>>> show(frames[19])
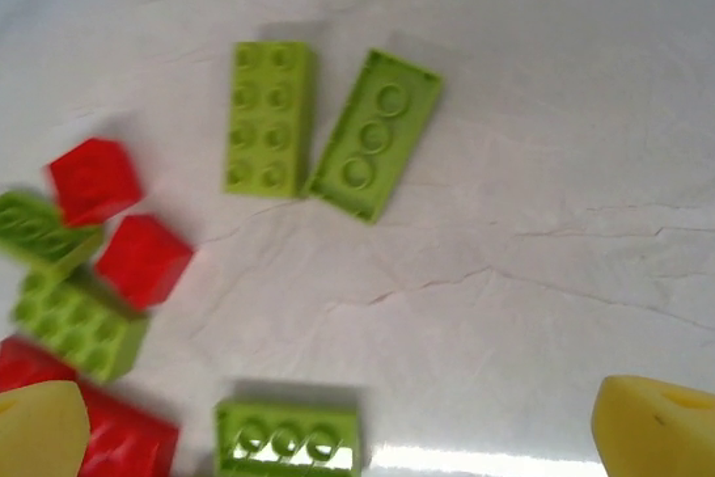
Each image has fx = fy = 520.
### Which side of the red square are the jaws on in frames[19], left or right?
right

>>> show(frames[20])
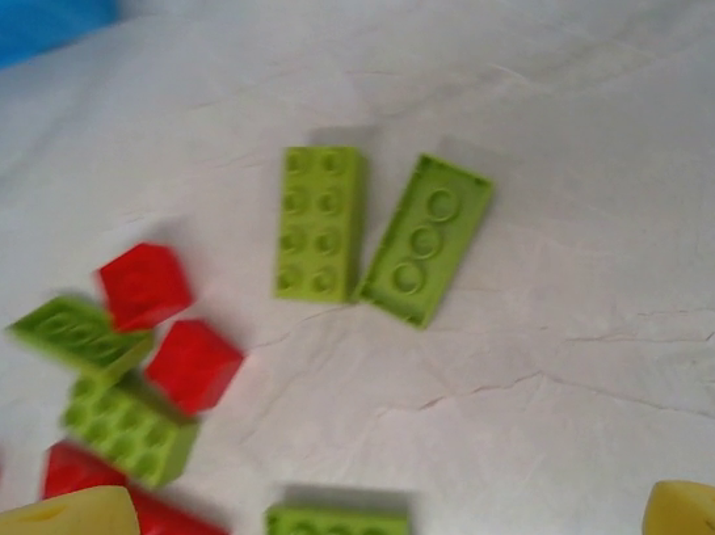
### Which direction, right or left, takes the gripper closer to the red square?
left

